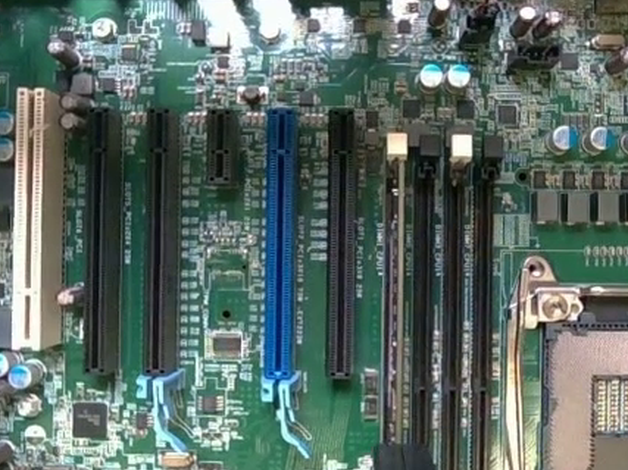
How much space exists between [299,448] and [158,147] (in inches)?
4.27

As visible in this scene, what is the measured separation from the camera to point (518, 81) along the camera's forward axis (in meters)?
0.199

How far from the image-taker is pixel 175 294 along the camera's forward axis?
20.4 centimetres

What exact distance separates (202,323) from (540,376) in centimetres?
11.9

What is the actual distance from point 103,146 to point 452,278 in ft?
0.412

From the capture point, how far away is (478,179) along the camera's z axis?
0.195 metres

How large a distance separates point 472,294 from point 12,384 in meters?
0.159

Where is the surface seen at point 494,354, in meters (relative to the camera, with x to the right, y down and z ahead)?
(0.063, 0.041, 0.195)

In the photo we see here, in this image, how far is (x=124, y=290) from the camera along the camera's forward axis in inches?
8.13

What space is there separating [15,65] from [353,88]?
0.119 metres

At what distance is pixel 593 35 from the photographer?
197 millimetres

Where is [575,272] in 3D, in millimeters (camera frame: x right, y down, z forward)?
(91, 13, 195)

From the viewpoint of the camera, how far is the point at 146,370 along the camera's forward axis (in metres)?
0.195

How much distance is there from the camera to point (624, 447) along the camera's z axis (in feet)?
0.622

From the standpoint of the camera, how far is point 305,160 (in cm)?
20.4

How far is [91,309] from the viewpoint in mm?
198

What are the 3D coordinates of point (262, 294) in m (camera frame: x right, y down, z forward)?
(-0.018, 0.021, 0.203)

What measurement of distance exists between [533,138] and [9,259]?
188 millimetres
